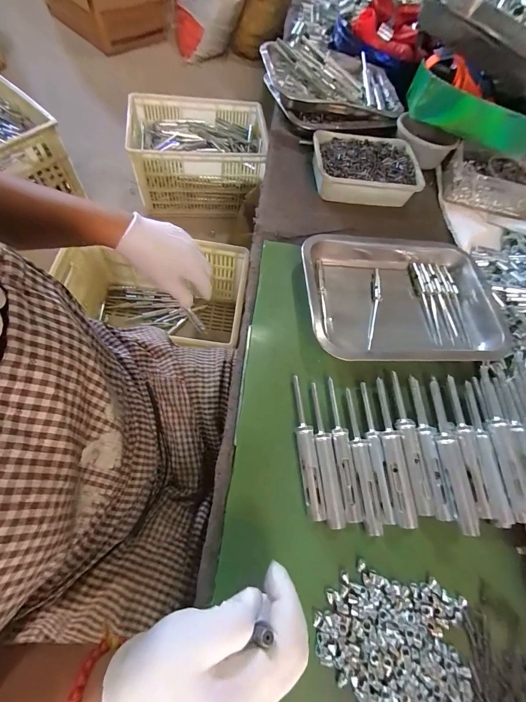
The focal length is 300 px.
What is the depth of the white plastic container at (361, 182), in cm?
51.3
